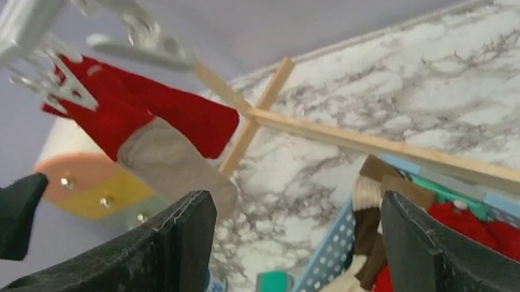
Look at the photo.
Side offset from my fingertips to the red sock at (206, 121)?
0.121 m left.

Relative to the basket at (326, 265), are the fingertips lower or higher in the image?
Higher.

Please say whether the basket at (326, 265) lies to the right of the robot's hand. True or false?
True.

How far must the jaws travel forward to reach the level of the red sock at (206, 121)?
Approximately 0.274 m.

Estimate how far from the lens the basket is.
Approximately 0.509 m.

